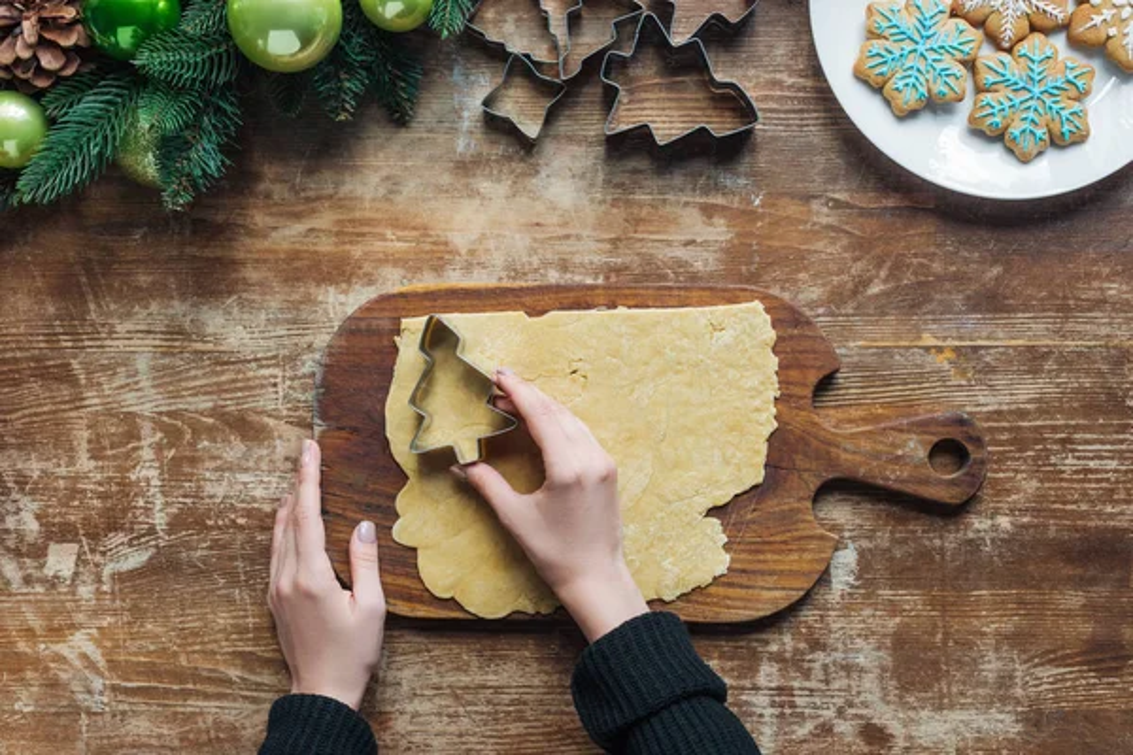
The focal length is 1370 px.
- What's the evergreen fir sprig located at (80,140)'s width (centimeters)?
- Approximately 4.2cm
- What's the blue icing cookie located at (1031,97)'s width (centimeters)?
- Approximately 7.2cm
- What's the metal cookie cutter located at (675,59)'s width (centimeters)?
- Approximately 7.4cm
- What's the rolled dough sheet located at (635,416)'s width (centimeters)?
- Approximately 27.1cm
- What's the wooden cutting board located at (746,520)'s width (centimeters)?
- Approximately 21.1cm
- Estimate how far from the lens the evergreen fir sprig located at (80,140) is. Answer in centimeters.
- Approximately 87.0cm
